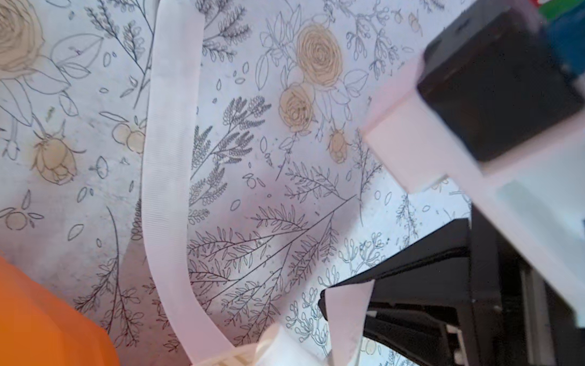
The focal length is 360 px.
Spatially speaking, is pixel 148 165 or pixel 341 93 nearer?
pixel 148 165

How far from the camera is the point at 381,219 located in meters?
0.28

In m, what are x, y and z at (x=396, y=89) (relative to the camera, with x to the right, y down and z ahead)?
(0.030, -0.025, 0.120)

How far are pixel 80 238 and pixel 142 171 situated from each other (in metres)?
0.04

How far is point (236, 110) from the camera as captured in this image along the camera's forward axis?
0.698 ft

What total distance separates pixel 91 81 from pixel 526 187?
0.18 metres

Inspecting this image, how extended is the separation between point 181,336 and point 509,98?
16.2 cm

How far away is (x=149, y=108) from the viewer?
181 millimetres

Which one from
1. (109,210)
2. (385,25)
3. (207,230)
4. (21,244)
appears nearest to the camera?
(21,244)

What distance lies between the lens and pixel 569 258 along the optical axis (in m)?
0.12

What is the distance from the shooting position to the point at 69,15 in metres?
0.16

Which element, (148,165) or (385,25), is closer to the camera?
(148,165)

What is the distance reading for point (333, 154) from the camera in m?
0.26

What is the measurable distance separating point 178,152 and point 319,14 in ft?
0.45

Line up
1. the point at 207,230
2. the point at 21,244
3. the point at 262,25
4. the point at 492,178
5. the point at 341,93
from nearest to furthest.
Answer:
1. the point at 492,178
2. the point at 21,244
3. the point at 207,230
4. the point at 262,25
5. the point at 341,93

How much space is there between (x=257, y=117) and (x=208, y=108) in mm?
31

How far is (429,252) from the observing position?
6.51 inches

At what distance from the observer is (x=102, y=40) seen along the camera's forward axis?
17.2 centimetres

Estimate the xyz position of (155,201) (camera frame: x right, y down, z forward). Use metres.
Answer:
(-0.071, 0.009, 0.176)

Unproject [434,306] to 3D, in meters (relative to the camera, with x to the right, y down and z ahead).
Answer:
(0.057, 0.048, 0.152)

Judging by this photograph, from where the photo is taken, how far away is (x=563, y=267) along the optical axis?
0.390ft

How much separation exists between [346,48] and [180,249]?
0.18 m

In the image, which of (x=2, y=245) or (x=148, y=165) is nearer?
(x=2, y=245)
